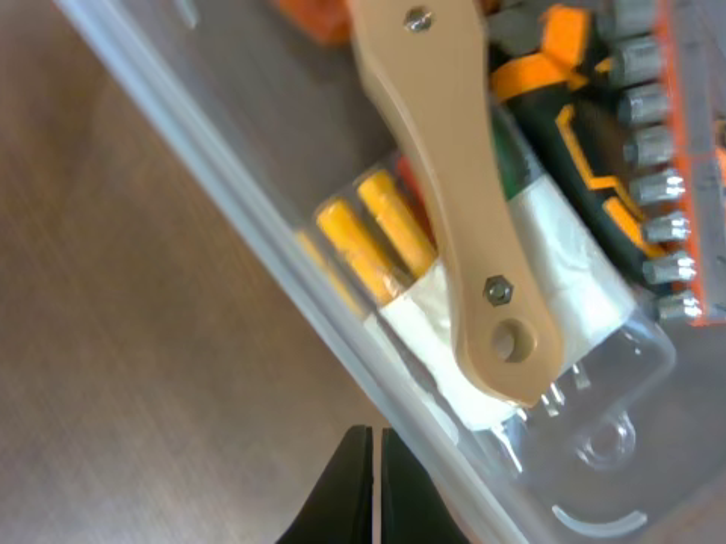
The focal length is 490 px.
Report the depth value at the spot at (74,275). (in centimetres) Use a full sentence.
The spot at (74,275) appears at a camera distance of 16.4 centimetres.
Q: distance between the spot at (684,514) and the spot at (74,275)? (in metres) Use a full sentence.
Measured in 3D, the distance from the spot at (684,514) to the spot at (74,275) is 0.253 metres.
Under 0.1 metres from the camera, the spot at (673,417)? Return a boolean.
false
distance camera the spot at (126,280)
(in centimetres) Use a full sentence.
The distance from the camera to the spot at (126,280) is 16.6 centimetres.
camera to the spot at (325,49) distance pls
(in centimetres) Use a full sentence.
The spot at (325,49) appears at a camera distance of 16.7 centimetres.
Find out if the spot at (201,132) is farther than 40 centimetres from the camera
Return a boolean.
false
